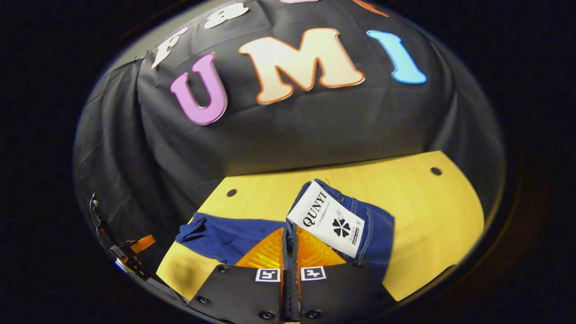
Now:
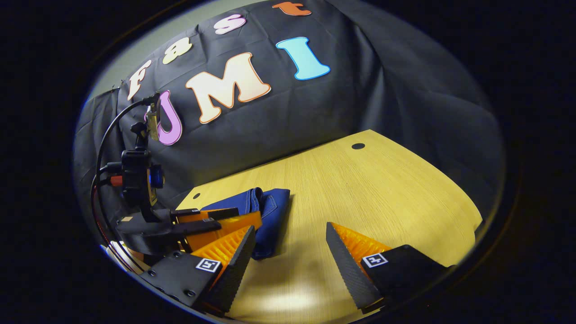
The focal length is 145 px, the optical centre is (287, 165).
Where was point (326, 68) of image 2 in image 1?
[423, 77]
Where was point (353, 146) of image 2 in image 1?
[431, 169]
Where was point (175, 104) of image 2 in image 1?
[221, 72]
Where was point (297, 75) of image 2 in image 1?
[394, 74]
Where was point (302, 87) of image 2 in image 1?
[398, 89]
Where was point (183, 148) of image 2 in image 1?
[221, 131]
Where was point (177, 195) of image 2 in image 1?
[200, 184]
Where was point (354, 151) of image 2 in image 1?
[434, 177]
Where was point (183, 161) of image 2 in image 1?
[221, 147]
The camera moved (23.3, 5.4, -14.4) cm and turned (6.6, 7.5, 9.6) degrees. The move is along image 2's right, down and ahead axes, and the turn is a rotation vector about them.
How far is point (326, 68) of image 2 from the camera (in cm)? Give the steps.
Same point in image 1: (423, 77)
Lens distortion: too large to triangulate
Depth ≈ 50.1 cm
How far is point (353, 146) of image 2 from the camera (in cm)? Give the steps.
Same point in image 1: (431, 169)
Lens distortion: too large to triangulate
Depth ≈ 57.6 cm
